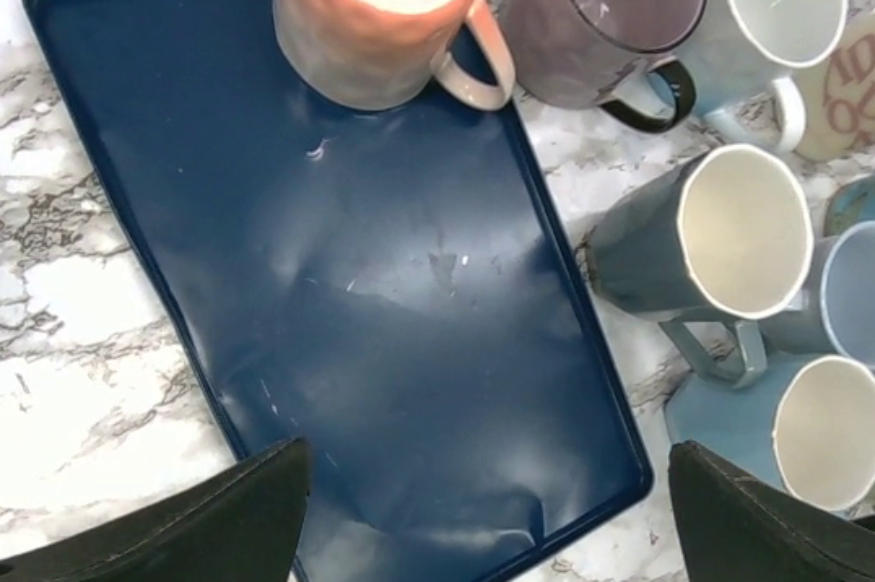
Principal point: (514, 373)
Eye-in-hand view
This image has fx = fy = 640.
[request] Tell me where the pink mug is, measured from the fingertips: x, y, z in cm, camera axes x right, y up, z backward.
[reply] -5.7, 16.3, -12.4
